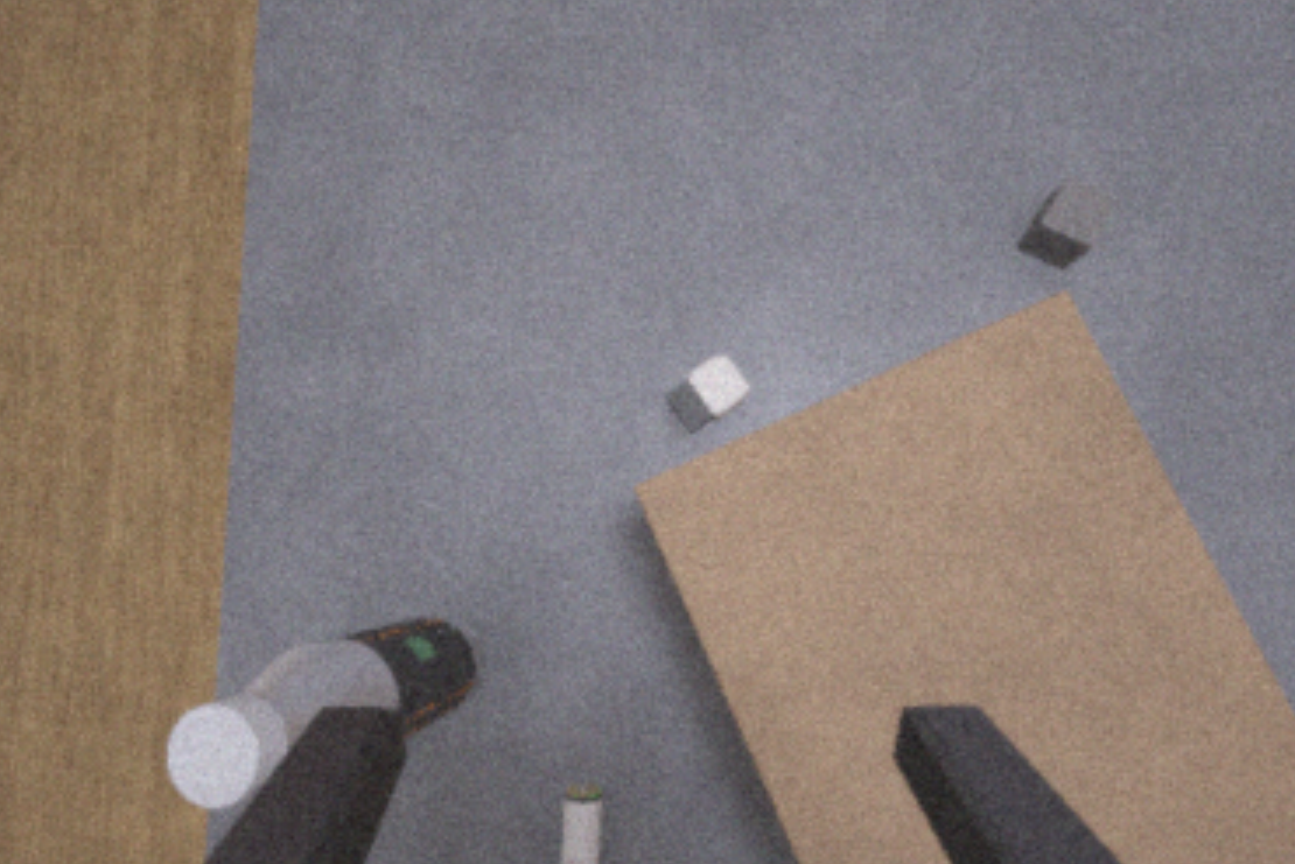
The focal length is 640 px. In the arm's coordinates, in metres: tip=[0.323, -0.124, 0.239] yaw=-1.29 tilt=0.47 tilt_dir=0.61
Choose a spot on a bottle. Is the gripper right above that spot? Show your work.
Bottle: pixel (316, 676)
Spot straight below the gripper: (694, 615)
Gap right in the image ≈ -0.128 m
Gap up in the image ≈ -0.018 m
Image right, in the arm's axes = (cos(yaw), sin(yaw)) = (cos(-1.29), sin(-1.29)) = (0.277, -0.961)
Image up, in the arm's axes = (-sin(yaw), cos(yaw)) = (0.961, 0.277)
Move = gap right × image right + gap up × image up = -0.128 × (0.277, -0.961) + (-0.018) × (0.961, 0.277) = (-0.053, 0.118) m
Target = tip + move = (0.323, -0.124) + (-0.053, 0.118) = (0.270, -0.006) m
Length of the move = √((-0.053)² + 0.118²) = 0.129 m
Lined up (within 0.02 m)? 0.129 ≥ 0.02, so no
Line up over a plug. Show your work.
Plug: pixel (708, 393)
Spot straight below the gripper: (694, 615)
Gap right in the image ≈ 0.005 m
Gap up in the image ≈ 0.101 m
Image right, in the arm's axes = (cos(yaw), sin(yaw)) = (cos(-1.29), sin(-1.29)) = (0.277, -0.961)
Image up, in the arm's axes = (-sin(yaw), cos(yaw)) = (0.961, 0.277)
Move = gap right × image right + gap up × image up = 0.005 × (0.277, -0.961) + 0.101 × (0.961, 0.277) = (0.098, 0.023) m
Target = tip + move = (0.323, -0.124) + (0.098, 0.023) = (0.421, -0.101) m
Length of the move = √(0.098² + 0.023²) = 0.101 m
Already lined up (within 0.02 m)? 0.101 ≥ 0.02, so no
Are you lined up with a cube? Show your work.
Cube: pixel (1069, 222)
Spot straight below the gripper: (694, 615)
Gap right in the image ≈ 0.165 m
Gap up in the image ≈ 0.171 m
Image right, in the arm's axes = (cos(yaw), sin(yaw)) = (cos(-1.29), sin(-1.29)) = (0.277, -0.961)
Image up, in the arm's axes = (-sin(yaw), cos(yaw)) = (0.961, 0.277)
Move = gap right × image right + gap up × image up = 0.165 × (0.277, -0.961) + 0.171 × (0.961, 0.277) = (0.210, -0.111) m
Target = tip + move = (0.323, -0.124) + (0.210, -0.111) = (0.533, -0.235) m
Length of the move = √(0.210² + (-0.111)²) = 0.238 m
Lined up (within 0.02 m)? 0.238 ≥ 0.02, so no
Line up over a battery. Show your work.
Battery: pixel (579, 858)
Spot straight below the gripper: (694, 615)
Gap right in the image ≈ -0.059 m
Gap up in the image ≈ -0.124 m
Image right, in the arm's axes = (cos(yaw), sin(yaw)) = (cos(-1.29), sin(-1.29)) = (0.277, -0.961)
Image up, in the arm's axes = (-sin(yaw), cos(yaw)) = (0.961, 0.277)
Move = gap right × image right + gap up × image up = -0.059 × (0.277, -0.961) + (-0.124) × (0.961, 0.277) = (-0.136, 0.022) m
Target = tip + move = (0.323, -0.124) + (-0.136, 0.022) = (0.187, -0.102) m
Length of the move = √((-0.136)² + 0.022²) = 0.138 m
Already lined up (within 0.02 m)? 0.138 ≥ 0.02, so no
